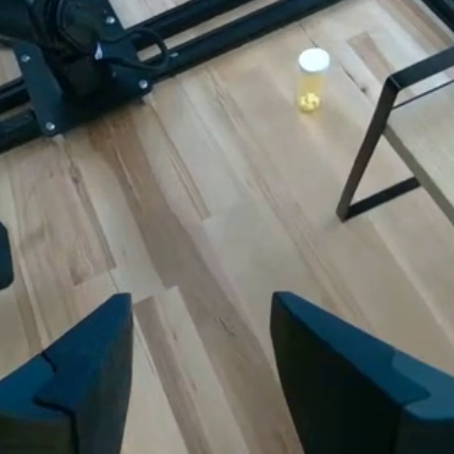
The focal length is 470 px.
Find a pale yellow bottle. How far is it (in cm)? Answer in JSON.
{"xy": [314, 59], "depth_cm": 41.9}
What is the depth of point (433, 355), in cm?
36.1
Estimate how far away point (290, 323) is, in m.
0.091
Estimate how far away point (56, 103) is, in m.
0.495
